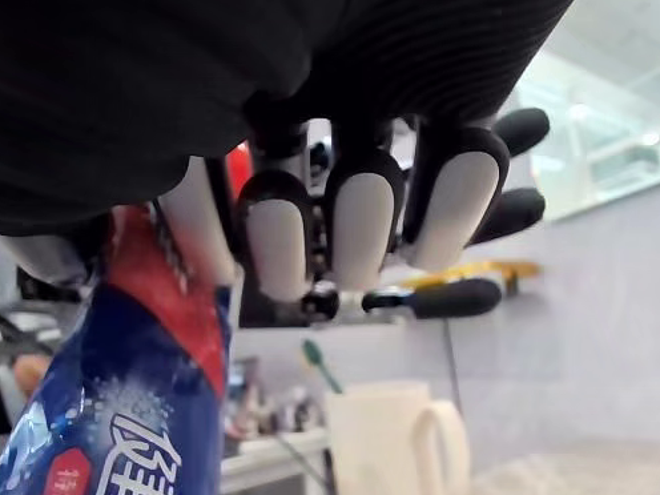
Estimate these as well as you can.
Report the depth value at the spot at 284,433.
~0.999 m.

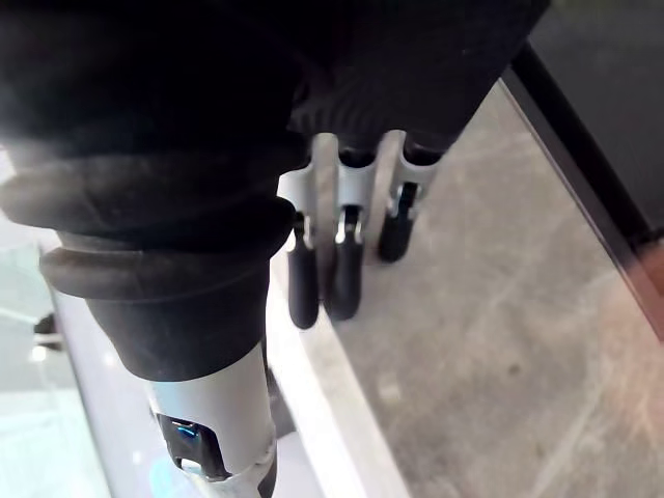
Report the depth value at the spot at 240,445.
~0.078 m.

